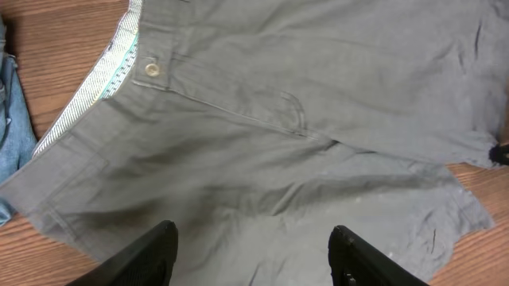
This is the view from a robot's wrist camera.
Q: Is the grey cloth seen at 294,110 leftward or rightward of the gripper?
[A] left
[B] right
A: B
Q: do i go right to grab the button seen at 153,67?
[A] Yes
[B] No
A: B
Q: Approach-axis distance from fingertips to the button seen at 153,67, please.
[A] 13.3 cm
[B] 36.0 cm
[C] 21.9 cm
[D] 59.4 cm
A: C
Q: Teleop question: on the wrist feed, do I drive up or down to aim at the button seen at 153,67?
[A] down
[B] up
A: B
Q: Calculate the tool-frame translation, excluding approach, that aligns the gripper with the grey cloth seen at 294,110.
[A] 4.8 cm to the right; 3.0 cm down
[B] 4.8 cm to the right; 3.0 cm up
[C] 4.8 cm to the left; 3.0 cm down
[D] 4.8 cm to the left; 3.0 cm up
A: A
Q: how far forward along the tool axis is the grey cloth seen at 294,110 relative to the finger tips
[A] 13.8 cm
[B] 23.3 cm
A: B
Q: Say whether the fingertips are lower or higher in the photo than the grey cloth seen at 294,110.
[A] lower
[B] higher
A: A
